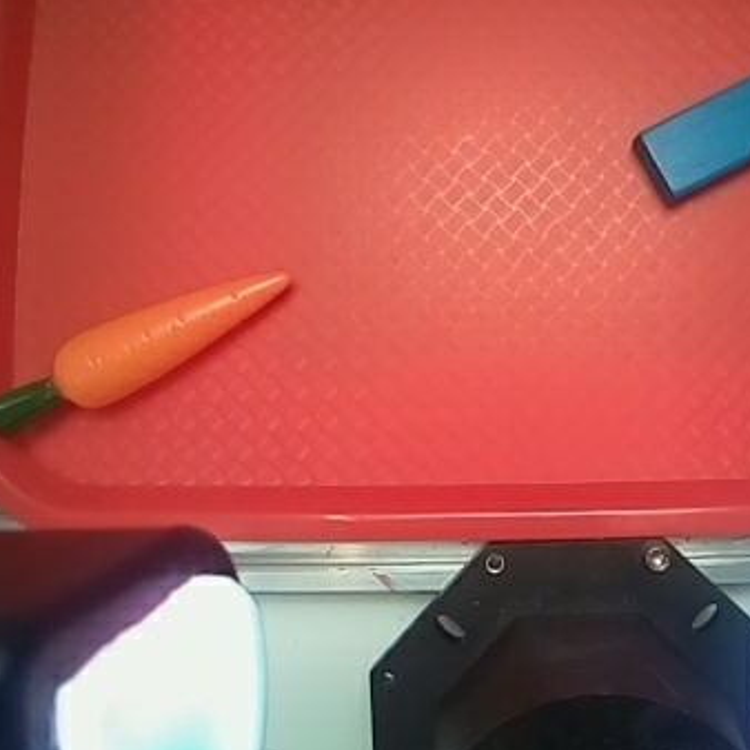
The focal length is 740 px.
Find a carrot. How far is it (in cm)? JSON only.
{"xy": [149, 347], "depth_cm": 27.9}
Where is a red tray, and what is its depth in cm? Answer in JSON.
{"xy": [473, 504], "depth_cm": 27.9}
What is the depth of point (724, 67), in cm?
30.0
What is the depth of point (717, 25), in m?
0.302
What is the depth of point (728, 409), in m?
0.289
